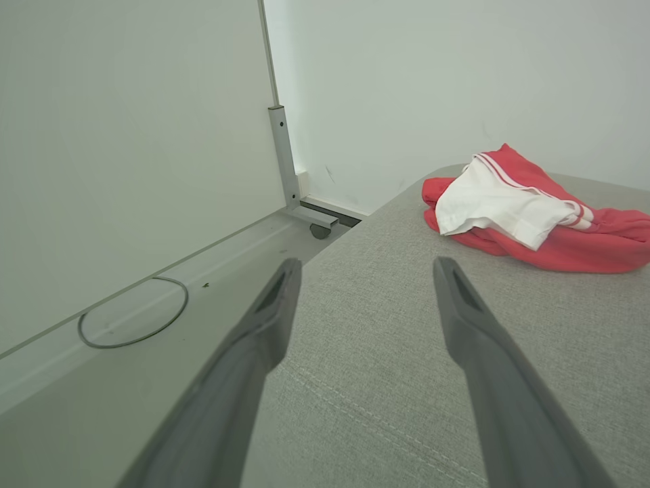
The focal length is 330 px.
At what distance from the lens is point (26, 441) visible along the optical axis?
590 mm

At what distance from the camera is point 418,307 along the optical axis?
27.2cm

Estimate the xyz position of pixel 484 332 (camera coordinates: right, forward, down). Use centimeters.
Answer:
(3.8, 7.2, 2.1)

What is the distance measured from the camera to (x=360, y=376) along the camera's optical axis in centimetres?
22.9

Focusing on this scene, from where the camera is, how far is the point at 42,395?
69.5 cm

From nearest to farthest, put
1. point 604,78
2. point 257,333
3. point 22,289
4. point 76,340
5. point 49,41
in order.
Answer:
point 257,333
point 604,78
point 49,41
point 22,289
point 76,340

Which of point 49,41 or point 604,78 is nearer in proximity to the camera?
point 604,78

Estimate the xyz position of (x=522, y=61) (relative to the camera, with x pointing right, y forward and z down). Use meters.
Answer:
(0.379, 0.592, -0.354)

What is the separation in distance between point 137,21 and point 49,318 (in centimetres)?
61.3

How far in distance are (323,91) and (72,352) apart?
35.29 inches

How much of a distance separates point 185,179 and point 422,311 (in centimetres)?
72.0

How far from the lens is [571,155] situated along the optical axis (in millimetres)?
595

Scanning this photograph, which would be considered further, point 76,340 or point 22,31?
point 76,340

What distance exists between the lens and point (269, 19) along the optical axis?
3.104 ft

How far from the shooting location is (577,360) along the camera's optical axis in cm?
20.5

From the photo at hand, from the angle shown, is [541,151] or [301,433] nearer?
[301,433]

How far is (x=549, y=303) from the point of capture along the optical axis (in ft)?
0.81

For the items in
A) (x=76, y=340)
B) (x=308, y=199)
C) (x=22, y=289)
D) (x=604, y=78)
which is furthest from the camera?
(x=308, y=199)

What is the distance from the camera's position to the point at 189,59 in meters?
0.76

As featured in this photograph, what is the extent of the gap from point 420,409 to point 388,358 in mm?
43

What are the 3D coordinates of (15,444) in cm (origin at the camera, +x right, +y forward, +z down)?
(-54.9, 58.9, 35.4)

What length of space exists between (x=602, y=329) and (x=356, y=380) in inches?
7.48

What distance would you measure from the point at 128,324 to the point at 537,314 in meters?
0.92
